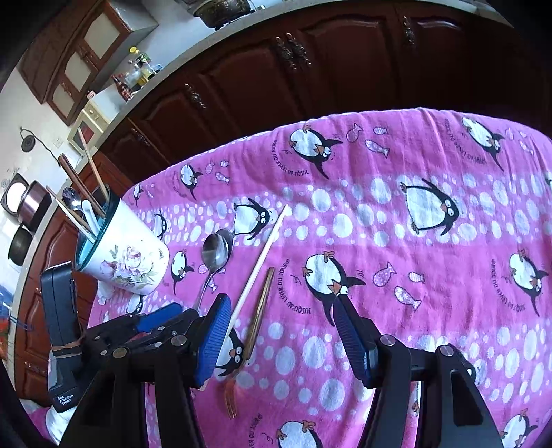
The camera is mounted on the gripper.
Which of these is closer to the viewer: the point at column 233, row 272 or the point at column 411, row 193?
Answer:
the point at column 411, row 193
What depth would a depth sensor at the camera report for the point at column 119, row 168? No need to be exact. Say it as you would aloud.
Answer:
one thousand four millimetres
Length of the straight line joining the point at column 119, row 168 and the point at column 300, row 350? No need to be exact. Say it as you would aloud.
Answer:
one thousand four hundred forty-five millimetres
